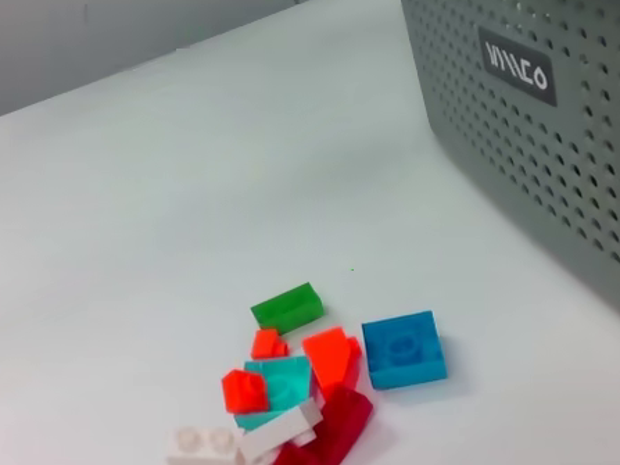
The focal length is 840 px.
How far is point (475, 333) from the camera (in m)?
0.359
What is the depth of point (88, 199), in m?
0.554
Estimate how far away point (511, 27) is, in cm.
32.7
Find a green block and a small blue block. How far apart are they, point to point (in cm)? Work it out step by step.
Green block: pixel (297, 306), depth ≈ 39.5 cm
Small blue block: pixel (405, 354), depth ≈ 34.7 cm
Difference across the image ≈ 4.5 cm
Depth difference = 39.5 - 34.7 = 4.8 cm
Straight-line distance = √(difference across the image² + depth difference²) = √(4.5² + 4.8²) = 6.6 cm
